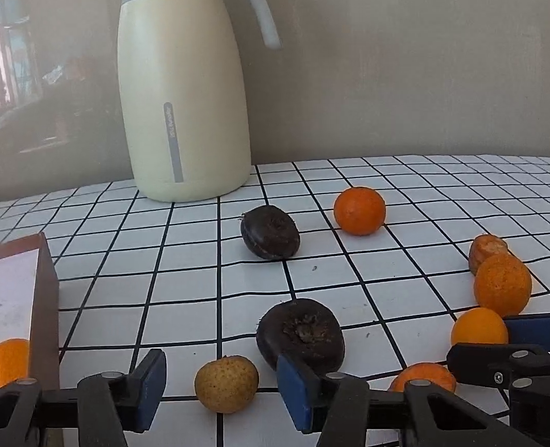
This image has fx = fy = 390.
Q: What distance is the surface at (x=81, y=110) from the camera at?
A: ~45.7 centimetres
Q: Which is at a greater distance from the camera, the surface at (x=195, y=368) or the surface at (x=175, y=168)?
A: the surface at (x=175, y=168)
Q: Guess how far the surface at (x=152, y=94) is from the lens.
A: ~33.6 centimetres
